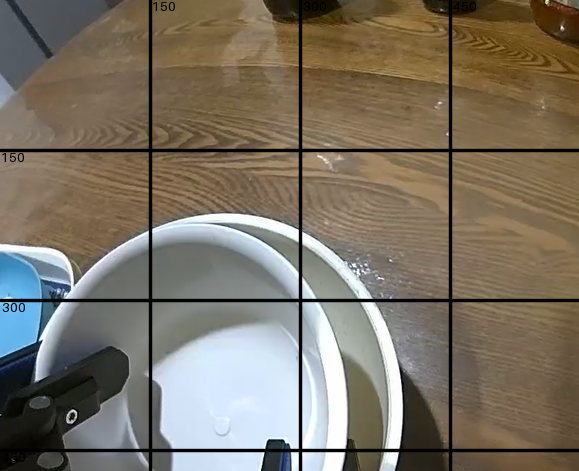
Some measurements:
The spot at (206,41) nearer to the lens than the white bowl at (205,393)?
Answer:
No.
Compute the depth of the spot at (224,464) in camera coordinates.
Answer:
Roughly 0.144 m.
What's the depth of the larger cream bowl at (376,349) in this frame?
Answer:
Roughly 0.123 m.
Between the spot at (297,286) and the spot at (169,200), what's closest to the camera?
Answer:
The spot at (297,286).
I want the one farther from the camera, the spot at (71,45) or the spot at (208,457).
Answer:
The spot at (71,45).
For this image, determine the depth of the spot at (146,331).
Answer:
Roughly 0.164 m.
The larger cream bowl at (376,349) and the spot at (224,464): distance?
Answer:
Roughly 0.072 m.
